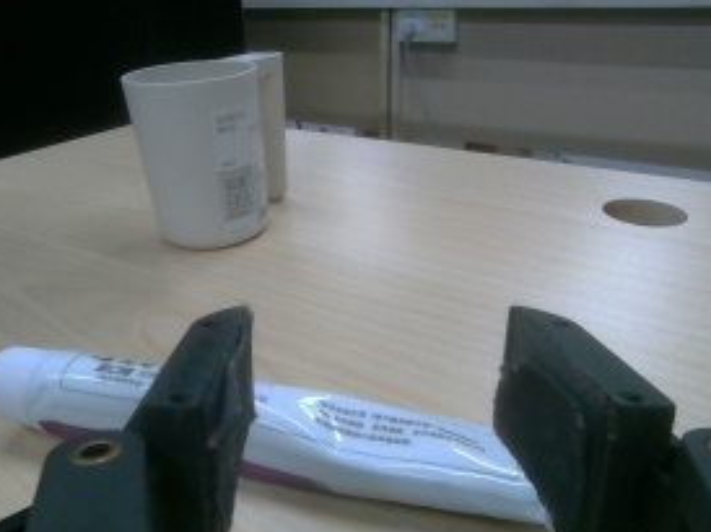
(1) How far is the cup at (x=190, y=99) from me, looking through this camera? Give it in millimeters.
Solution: 292
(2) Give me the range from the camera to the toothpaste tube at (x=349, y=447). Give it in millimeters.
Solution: 169
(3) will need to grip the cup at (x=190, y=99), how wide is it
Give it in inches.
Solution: 2.8
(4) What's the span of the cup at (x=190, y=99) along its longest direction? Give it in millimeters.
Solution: 117
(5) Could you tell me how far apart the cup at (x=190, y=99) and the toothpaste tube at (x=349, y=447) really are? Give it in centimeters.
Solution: 20.9
